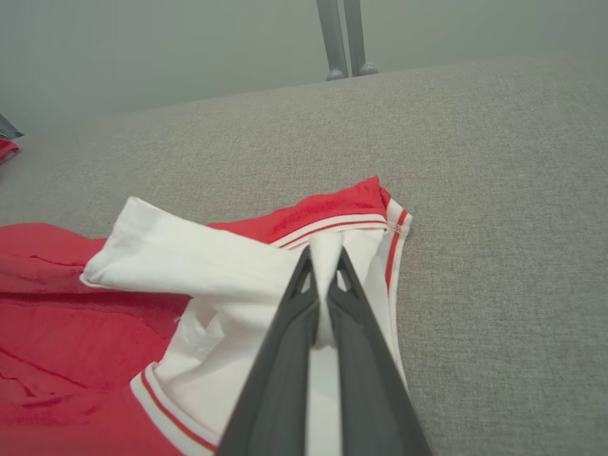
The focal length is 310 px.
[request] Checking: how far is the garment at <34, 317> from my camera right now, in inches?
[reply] 8.8 inches
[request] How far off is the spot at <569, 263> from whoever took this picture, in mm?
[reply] 170 millimeters
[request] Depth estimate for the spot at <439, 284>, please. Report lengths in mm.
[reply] 179 millimeters
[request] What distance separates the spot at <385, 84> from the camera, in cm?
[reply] 34.3 centimeters
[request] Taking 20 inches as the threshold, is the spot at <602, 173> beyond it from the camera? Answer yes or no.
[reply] no
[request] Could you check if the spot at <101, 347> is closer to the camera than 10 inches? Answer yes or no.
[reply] yes
